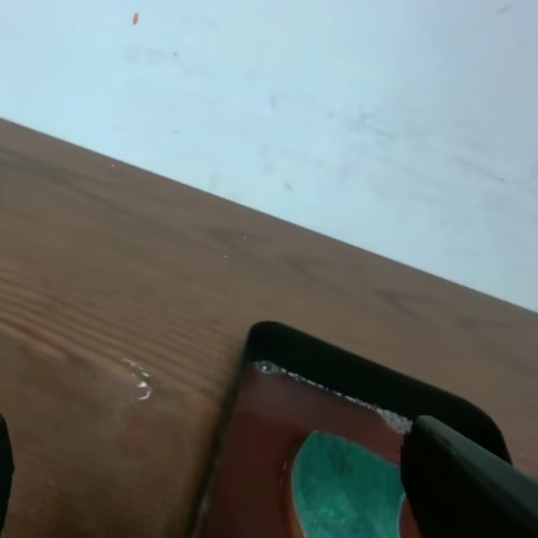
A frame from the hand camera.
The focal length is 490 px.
How much farther forward along the tool axis is the green sponge at (345, 483) than the fingertips?
(A) 239 mm
(B) 27 mm
(C) 115 mm
(D) 55 mm

C

You're trying to reach the green sponge at (345, 483). Move left or right?
(A) right
(B) left

A

image from the wrist: is it up or down to get on the green sponge at (345, 483)
(A) up
(B) down

B

